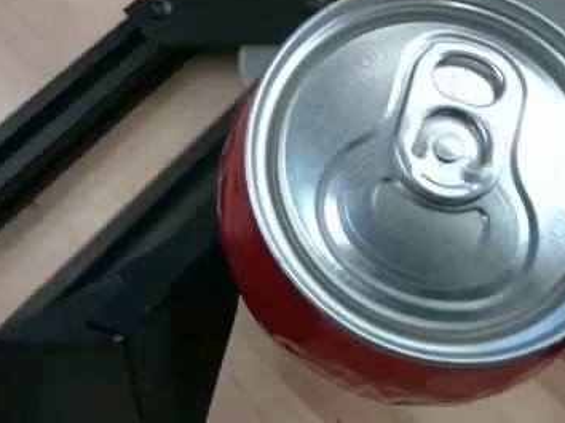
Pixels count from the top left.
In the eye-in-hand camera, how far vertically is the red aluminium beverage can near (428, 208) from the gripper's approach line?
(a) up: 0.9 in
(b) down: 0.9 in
(a) up: 0.9 in
